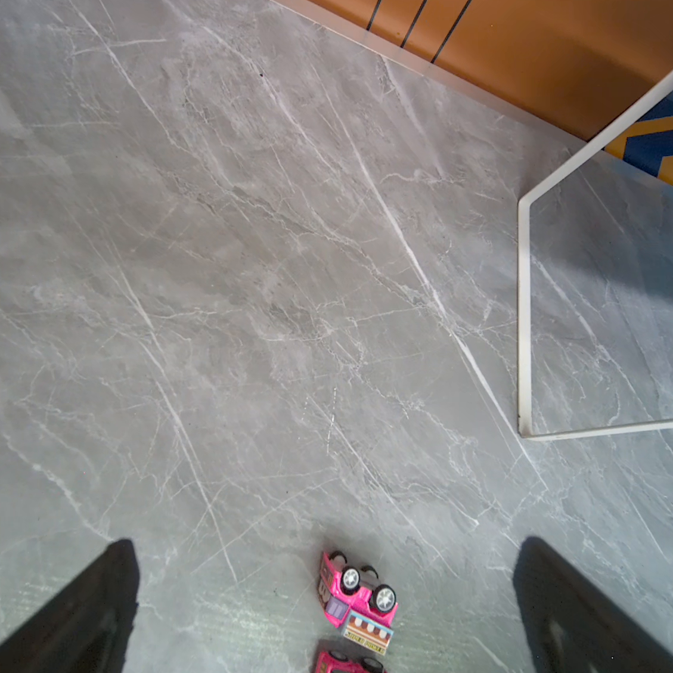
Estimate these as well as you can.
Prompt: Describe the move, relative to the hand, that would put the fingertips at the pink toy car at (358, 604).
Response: right by 1.8 centimetres, down by 14.0 centimetres and forward by 7.6 centimetres

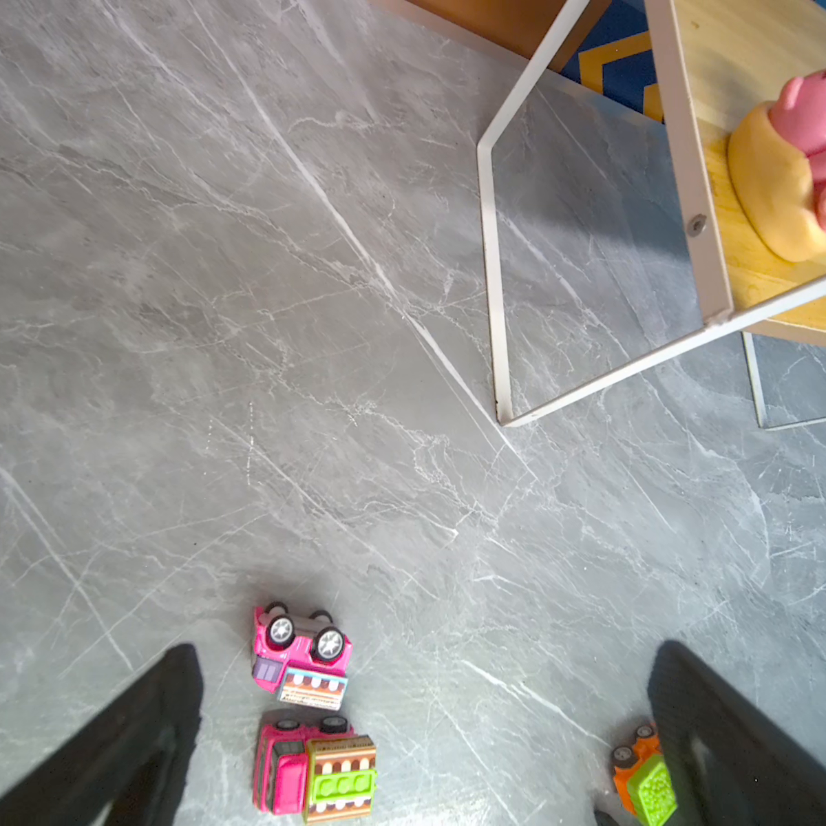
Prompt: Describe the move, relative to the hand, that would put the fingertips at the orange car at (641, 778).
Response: right by 12.5 centimetres, down by 21.4 centimetres and forward by 8.6 centimetres

